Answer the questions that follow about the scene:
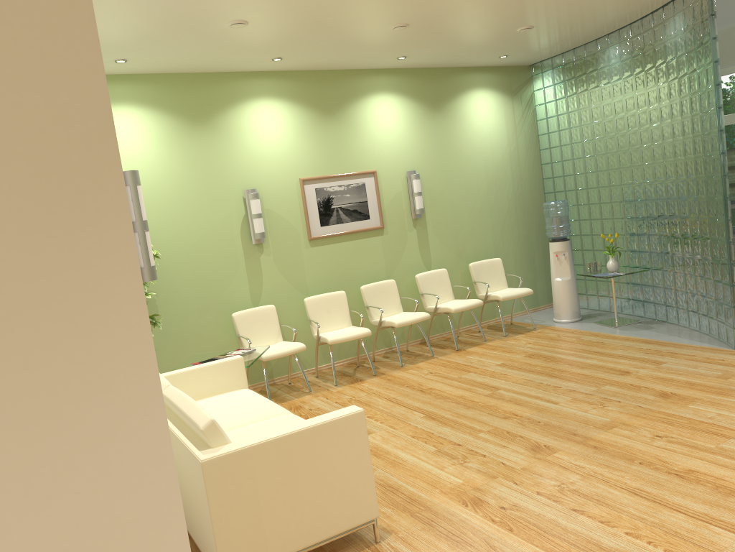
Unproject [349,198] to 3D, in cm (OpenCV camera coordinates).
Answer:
(-21, -89, 738)

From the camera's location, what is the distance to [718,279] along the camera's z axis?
609 centimetres

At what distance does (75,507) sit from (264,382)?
4.68 m

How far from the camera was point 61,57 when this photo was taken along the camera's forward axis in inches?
86.7

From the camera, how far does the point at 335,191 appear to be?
7290mm

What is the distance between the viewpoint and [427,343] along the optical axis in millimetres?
7190

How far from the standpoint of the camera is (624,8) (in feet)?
20.8

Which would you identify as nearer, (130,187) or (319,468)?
(130,187)

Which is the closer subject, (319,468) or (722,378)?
(319,468)

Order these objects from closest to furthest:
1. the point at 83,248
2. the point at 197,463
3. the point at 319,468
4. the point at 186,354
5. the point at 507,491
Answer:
the point at 83,248, the point at 197,463, the point at 319,468, the point at 507,491, the point at 186,354

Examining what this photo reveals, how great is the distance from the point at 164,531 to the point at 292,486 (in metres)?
0.83

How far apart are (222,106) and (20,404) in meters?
4.98

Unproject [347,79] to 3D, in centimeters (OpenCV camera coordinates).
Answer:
(-24, -226, 733)

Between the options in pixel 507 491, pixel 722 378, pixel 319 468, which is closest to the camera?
pixel 319 468

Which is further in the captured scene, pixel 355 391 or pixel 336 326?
pixel 336 326

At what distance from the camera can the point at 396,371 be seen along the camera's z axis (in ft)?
22.2

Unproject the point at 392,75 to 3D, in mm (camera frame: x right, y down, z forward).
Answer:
(297, -2394, 7623)

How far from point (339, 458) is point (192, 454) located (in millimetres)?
735

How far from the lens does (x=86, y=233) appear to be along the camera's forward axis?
2256mm

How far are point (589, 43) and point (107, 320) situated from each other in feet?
23.5

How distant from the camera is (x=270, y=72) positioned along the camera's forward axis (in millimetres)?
6867

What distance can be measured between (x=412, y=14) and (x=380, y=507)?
4035mm

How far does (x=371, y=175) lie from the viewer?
296 inches
